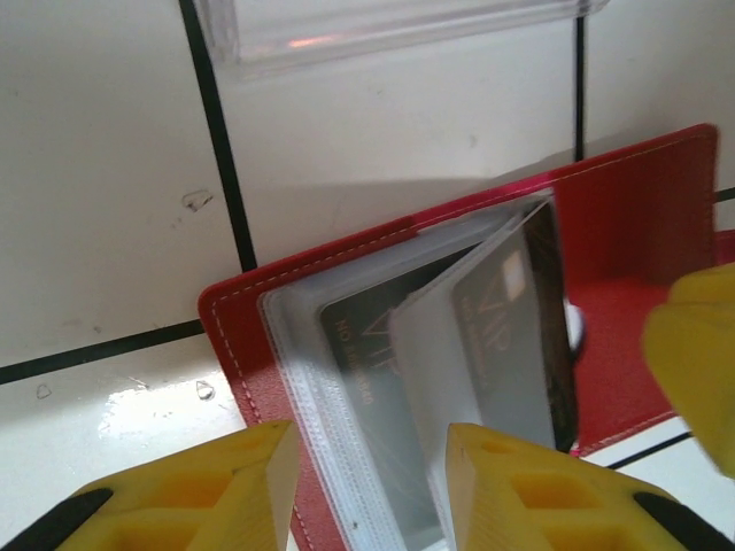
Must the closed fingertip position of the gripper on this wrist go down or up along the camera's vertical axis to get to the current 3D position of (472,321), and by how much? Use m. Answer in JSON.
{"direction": "up", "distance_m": 0.023}

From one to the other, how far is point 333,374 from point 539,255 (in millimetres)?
64

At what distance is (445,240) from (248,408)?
0.216 feet

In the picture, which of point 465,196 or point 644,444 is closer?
point 465,196

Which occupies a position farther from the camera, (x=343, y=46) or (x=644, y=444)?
(x=644, y=444)

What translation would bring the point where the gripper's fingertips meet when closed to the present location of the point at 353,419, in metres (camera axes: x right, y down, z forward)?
(-0.005, 0.003, 0.025)

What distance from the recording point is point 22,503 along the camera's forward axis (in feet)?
0.358

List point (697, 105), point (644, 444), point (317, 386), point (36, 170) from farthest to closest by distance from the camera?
point (644, 444) → point (697, 105) → point (317, 386) → point (36, 170)

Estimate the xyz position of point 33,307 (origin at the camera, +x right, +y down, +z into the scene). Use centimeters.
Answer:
(-7.3, 0.6, 9.9)

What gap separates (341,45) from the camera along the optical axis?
4.10 inches

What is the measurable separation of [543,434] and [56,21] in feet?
0.520

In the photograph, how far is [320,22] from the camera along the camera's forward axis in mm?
101

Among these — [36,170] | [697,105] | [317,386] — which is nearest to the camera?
[36,170]

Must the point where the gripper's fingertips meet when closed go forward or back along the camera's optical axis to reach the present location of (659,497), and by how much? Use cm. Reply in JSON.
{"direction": "back", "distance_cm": 3.2}

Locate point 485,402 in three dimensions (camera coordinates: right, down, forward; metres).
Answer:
(0.032, 0.033, 0.120)

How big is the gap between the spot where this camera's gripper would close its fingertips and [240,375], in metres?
0.039

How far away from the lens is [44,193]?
94mm

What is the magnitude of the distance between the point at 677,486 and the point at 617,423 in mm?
71

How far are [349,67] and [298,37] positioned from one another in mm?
13

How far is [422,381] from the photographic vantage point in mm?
113

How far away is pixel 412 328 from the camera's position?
109 mm

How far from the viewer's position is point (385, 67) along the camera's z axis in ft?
0.358

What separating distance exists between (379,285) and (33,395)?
0.275ft

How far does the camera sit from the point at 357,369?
114mm

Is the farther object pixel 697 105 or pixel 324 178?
pixel 697 105

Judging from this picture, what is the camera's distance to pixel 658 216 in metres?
0.142

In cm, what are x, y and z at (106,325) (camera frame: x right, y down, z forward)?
(-6.0, 1.1, 10.4)
